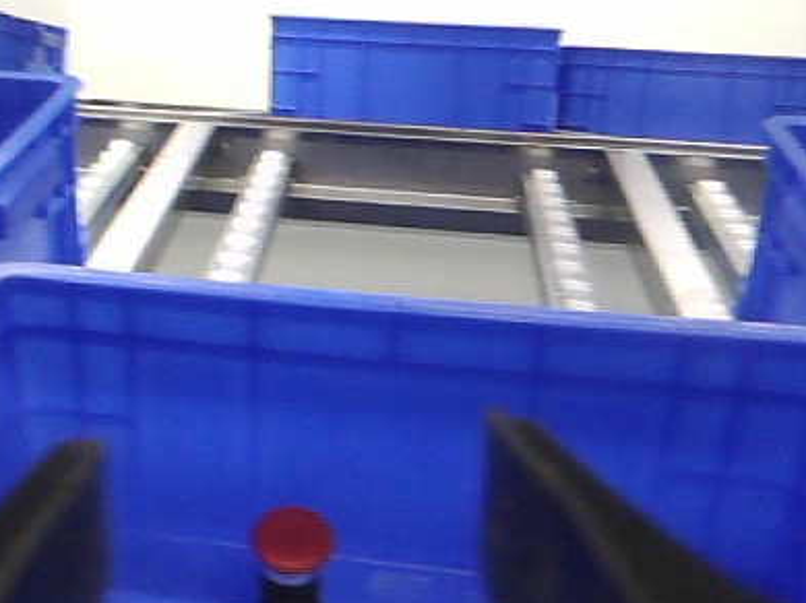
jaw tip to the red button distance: 14.1 inches
